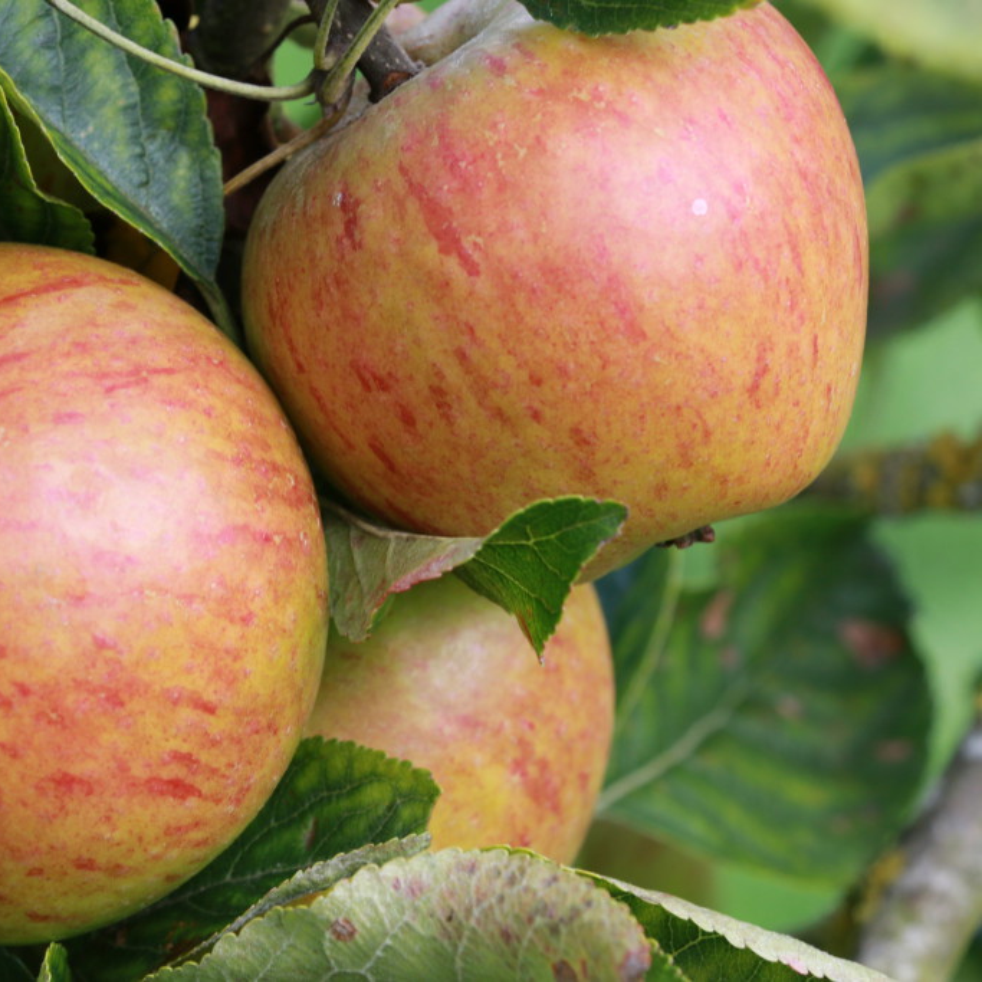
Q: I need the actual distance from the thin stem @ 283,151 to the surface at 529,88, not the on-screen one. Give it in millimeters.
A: 34 mm
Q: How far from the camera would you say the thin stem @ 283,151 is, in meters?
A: 0.275 m
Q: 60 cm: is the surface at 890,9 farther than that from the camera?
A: no
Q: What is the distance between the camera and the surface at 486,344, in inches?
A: 9.9 in
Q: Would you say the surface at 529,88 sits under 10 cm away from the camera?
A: no
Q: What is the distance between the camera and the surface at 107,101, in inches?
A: 10.8 in
